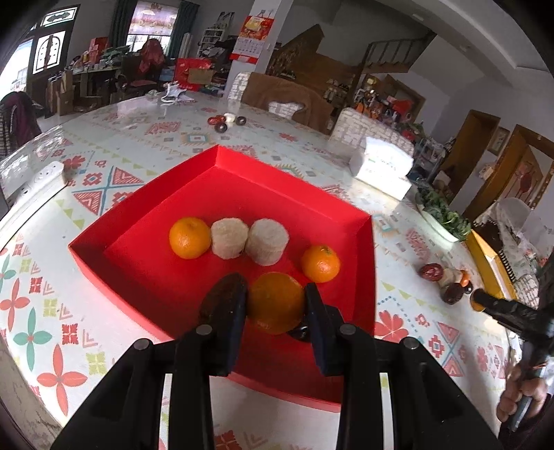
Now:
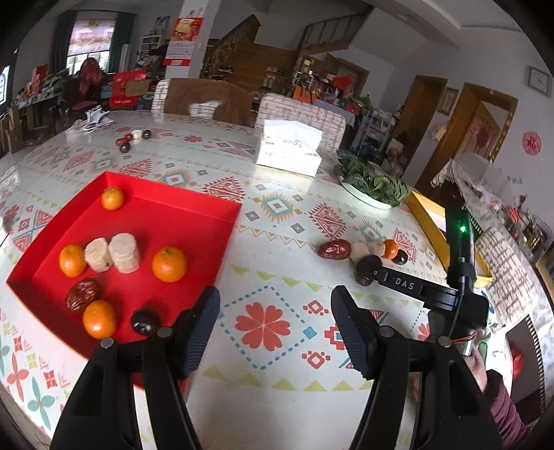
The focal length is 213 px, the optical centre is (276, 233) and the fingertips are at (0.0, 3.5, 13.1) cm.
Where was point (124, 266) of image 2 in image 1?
[268, 257]
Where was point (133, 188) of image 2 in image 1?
[253, 171]
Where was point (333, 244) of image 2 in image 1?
[432, 267]
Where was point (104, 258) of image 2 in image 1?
[243, 244]
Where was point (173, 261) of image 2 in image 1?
[332, 262]
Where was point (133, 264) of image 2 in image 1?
[277, 257]
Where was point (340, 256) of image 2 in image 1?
[435, 278]
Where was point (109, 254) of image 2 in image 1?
[250, 240]
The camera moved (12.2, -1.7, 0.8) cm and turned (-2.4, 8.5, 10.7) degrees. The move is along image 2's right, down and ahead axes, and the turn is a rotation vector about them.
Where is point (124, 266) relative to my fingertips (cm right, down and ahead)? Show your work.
In image 1: (268, 257)
Lens distortion: too large to triangulate
Estimated depth: about 17.3 cm
Right of the camera: about -15.3 cm
Down from the camera: about 3.3 cm
Offset = (right, down, depth) - fingertips = (-15.3, 3.3, 17.3) - (0.0, 3.5, 13.1) = (-15.3, -0.2, 4.2) cm
Would closing now pinch that exact spot? no
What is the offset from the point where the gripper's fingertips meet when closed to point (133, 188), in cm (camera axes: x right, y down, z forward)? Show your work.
In image 1: (253, 171)
Lens distortion: too large to triangulate
Estimated depth: about 25.7 cm
Right of the camera: about -20.9 cm
Down from the camera: about -6.6 cm
Offset = (right, down, depth) - fingertips = (-20.9, -6.6, 25.7) - (0.0, 3.5, 13.1) = (-20.9, -10.1, 12.6) cm
Would closing now pinch that exact spot? no
